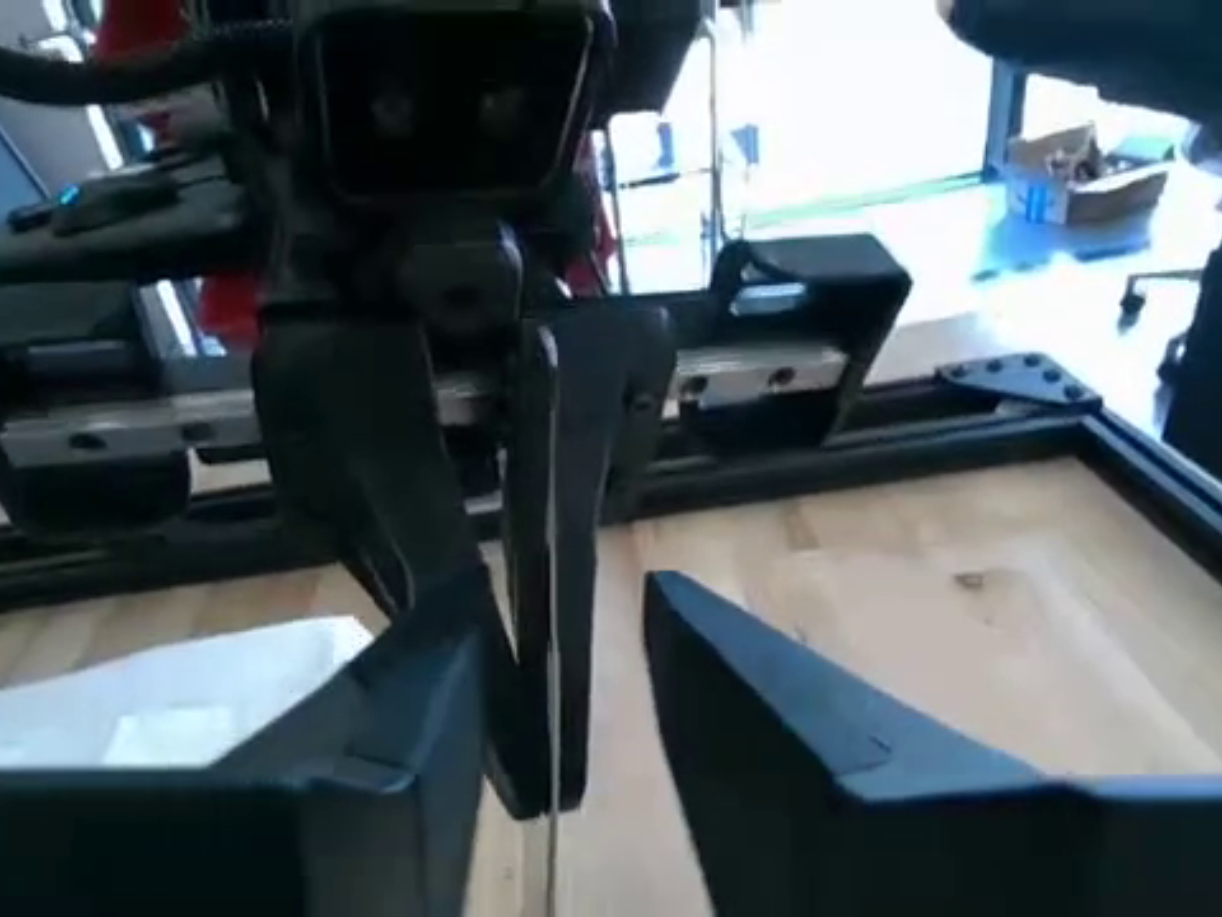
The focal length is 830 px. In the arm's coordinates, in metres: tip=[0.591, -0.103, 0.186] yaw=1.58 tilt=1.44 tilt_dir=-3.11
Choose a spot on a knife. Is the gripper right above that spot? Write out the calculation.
Knife: pixel (551, 668)
Where the gripper would land: (596, 710)
Offset right in the image ≈ -0.005 m
Offset up in the image ≈ 0.003 m
Image right, in the arm's axes = (cos(yaw), sin(yaw)) = (cos(1.58), sin(1.58)) = (-0.009, 1.000)
Image up, in the arm's axes = (-sin(yaw), cos(yaw)) = (-1.000, -0.009)
Move = offset right * image right + offset up * image up = -0.005 * (-0.009, 1.000) + 0.003 * (-1.000, -0.009) = (-0.003, -0.005) m
Target = tip + move = (0.591, -0.103) + (-0.003, -0.005) = (0.588, -0.108) m
Distance to move = sqrt((-0.003)^2 + (-0.005)^2) = 0.006 m
Lined up (within 0.02 m)? 0.006 < 0.02, so yes
